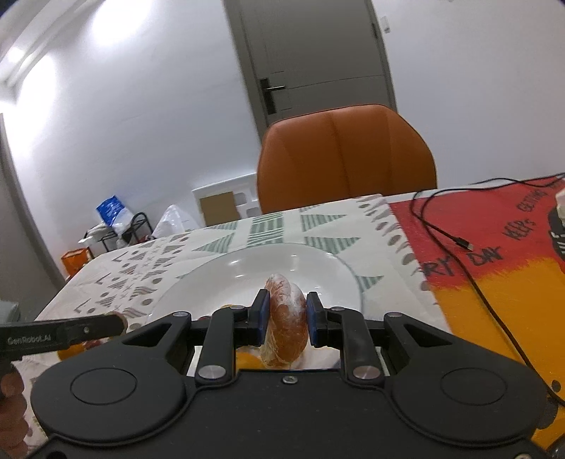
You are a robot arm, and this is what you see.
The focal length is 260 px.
Checking the surface at <433, 110> against the surface at <427, 252>, the one with less depth is the surface at <427, 252>.
In the comparison between the surface at <437, 317> and the surface at <153, 159>, the closer to the camera is the surface at <437, 317>.
The distance from the camera to the surface at <115, 230> comes out to 63.9 inches.
